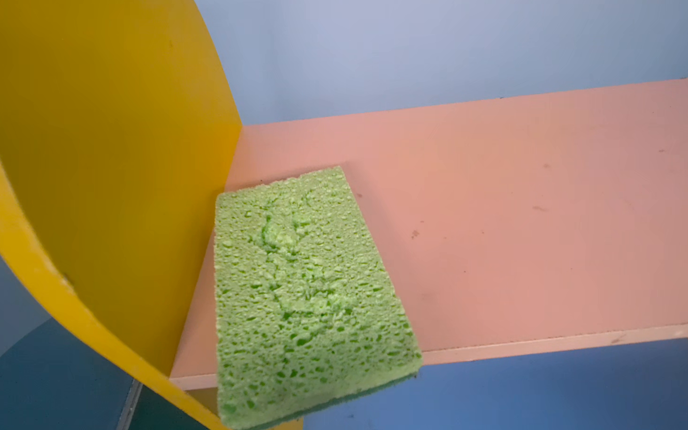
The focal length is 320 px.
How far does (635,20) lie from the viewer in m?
0.330

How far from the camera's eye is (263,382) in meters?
0.097

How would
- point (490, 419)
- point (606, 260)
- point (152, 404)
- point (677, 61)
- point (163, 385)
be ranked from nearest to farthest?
point (163, 385) < point (606, 260) < point (490, 419) < point (677, 61) < point (152, 404)

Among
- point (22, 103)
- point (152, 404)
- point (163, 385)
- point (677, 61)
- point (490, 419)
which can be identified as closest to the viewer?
point (22, 103)

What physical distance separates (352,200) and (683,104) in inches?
10.38

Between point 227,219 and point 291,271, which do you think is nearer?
point 291,271

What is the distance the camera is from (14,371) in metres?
0.406

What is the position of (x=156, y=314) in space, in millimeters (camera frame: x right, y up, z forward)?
(-75, -38, 125)

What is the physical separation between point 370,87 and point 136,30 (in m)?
0.258

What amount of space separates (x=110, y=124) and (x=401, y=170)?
0.149 m

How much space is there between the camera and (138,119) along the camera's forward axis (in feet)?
0.447

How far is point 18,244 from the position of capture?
86 mm

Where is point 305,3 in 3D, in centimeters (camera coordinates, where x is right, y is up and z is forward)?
(-3.4, 17.6, 32.4)

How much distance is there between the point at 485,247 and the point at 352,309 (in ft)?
0.278

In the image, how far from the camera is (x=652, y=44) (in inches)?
13.43

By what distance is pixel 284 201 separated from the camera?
163 mm

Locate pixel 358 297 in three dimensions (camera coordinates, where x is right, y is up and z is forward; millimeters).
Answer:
(6, -30, 117)

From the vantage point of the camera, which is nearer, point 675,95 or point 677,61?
point 675,95

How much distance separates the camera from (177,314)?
0.456 ft

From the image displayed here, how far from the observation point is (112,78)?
0.126m

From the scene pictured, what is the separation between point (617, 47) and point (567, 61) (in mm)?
47

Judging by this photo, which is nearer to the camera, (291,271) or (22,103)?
(22,103)

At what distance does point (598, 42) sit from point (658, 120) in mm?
157
